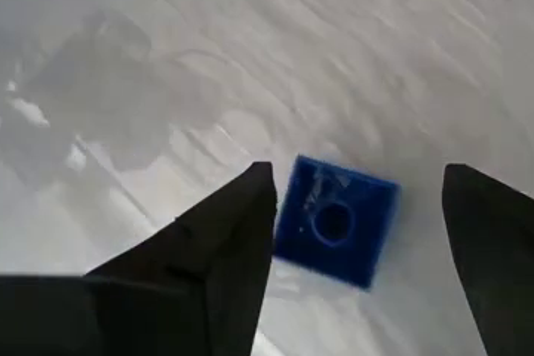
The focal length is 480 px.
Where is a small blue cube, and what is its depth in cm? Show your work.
Pixel: (340, 203)
Endpoints: (318, 270), (349, 171)
Span in the image = √((349 − 318)² + (270 − 171)²) = 104 px
Real span ≈ 3.0 cm
Depth = focal length × real span ÷ span in the image = 480 × 3.0 ÷ 104 = 13.8 cm
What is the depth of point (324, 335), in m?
0.16
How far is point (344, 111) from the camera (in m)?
0.17
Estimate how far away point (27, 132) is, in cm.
19.2
